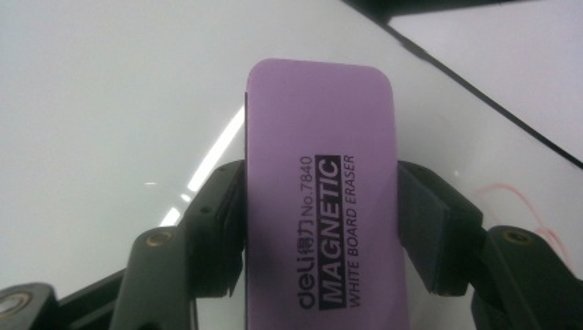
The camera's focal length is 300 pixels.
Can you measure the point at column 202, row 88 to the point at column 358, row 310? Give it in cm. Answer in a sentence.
The actual distance between the point at column 202, row 88 and the point at column 358, row 310 is close to 9.7 centimeters.
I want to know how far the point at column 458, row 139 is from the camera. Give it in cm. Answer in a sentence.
Along the camera's viewing axis, the point at column 458, row 139 is 13.3 centimeters out.
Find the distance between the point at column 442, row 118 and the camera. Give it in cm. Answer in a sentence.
The point at column 442, row 118 sits 13.4 centimeters from the camera.
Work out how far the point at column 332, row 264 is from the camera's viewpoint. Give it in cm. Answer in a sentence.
Measured from the camera, the point at column 332, row 264 is 8.2 centimeters away.
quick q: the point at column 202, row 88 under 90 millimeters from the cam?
No.
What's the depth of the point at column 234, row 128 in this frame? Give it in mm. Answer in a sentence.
Relative to the camera, the point at column 234, row 128 sits at a depth of 121 millimeters.
